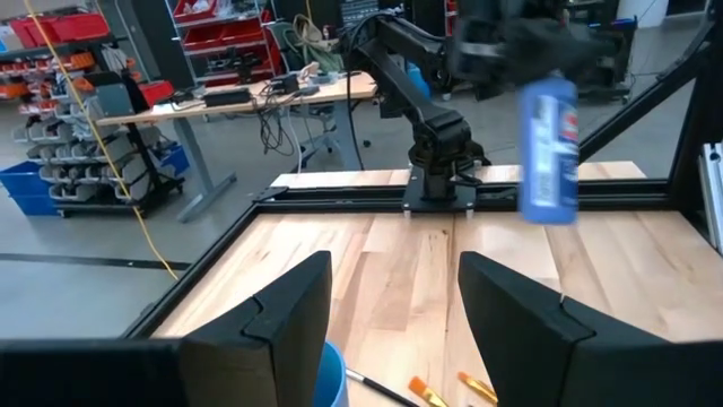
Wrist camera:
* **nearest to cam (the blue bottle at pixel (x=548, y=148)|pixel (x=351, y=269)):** The blue bottle at pixel (x=548, y=148)
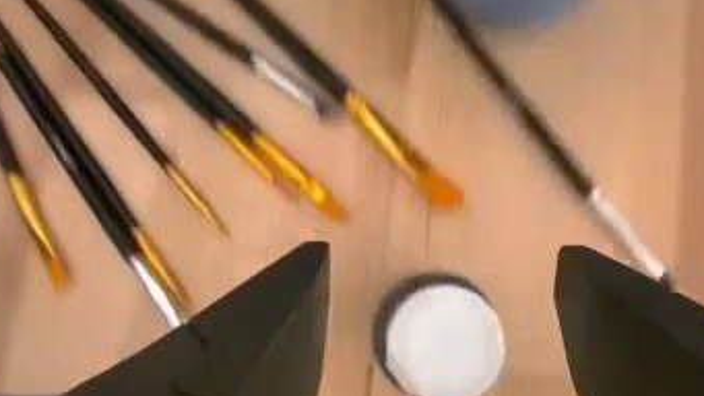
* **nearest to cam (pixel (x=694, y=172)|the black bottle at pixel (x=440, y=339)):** The black bottle at pixel (x=440, y=339)
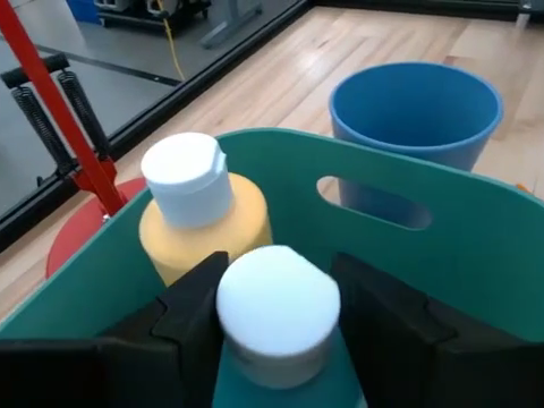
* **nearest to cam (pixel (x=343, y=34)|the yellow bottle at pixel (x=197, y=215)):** The yellow bottle at pixel (x=197, y=215)
